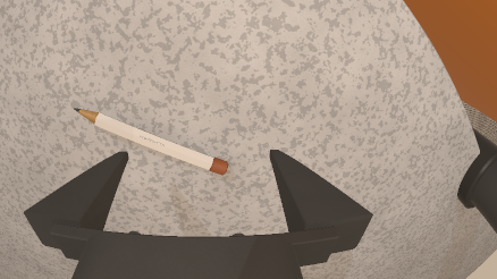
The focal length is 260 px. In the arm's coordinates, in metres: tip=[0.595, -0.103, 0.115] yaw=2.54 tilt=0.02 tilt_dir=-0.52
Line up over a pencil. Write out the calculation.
Pencil: pixel (156, 142)
Going straight down, the gripper lands at: (201, 129)
Offset right in the image: about -0.030 m
Offset up in the image: about -0.005 m
Image right, in the arm's axes = (cos(yaw), sin(yaw)) = (cos(2.54), sin(2.54)) = (-0.824, 0.566)
Image up, in the arm's axes = (-sin(yaw), cos(yaw)) = (-0.566, -0.824)
Move = offset right * image right + offset up * image up = -0.030 * (-0.824, 0.566) + (-0.005) * (-0.566, -0.824) = (0.028, -0.013) m
Goal = tip + move = (0.595, -0.103) + (0.028, -0.013) = (0.623, -0.116) m
Length of the move = sqrt(0.028^2 + (-0.013)^2) = 0.031 m
Lined up before moving (within 0.02 m)? 0.031 >= 0.02, so no
